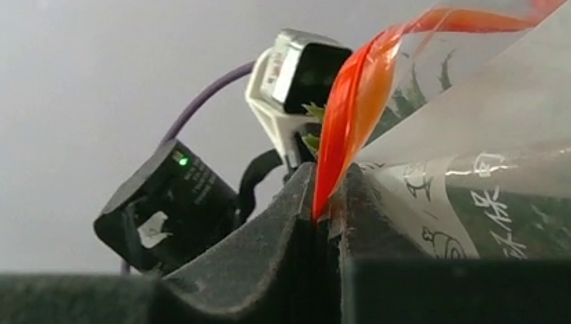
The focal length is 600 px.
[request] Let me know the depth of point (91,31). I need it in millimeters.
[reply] 700mm
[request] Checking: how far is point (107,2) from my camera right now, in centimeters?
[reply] 68.8cm
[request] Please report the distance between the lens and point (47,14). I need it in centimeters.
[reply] 70.0cm
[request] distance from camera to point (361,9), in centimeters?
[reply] 65.8cm
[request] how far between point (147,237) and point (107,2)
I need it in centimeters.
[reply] 43.2cm
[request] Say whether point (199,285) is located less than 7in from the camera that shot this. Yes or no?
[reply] yes
